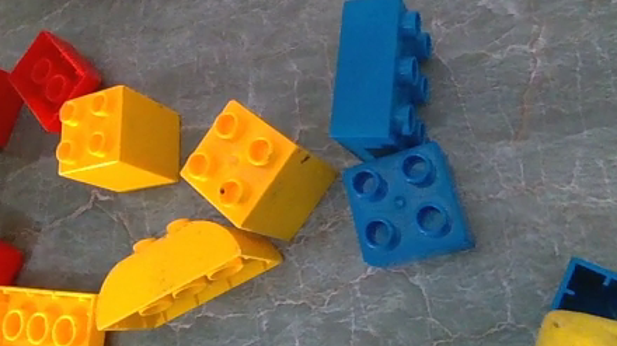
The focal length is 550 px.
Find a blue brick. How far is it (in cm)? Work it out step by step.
Location: (410, 217)
Opposite edges: (389, 156), (421, 258)
Apparent span = √((421 - 389)² + (258 - 156)²) = 107 px
True span ≈ 3.2 cm
Distance from the camera = focal length · true span / apparent span = 550 · 3.2 / 107 = 16.4 cm
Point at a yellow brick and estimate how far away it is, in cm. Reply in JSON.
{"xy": [119, 144], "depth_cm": 20.6}
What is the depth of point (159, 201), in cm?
23.7
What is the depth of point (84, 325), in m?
0.23
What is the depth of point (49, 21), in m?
0.31
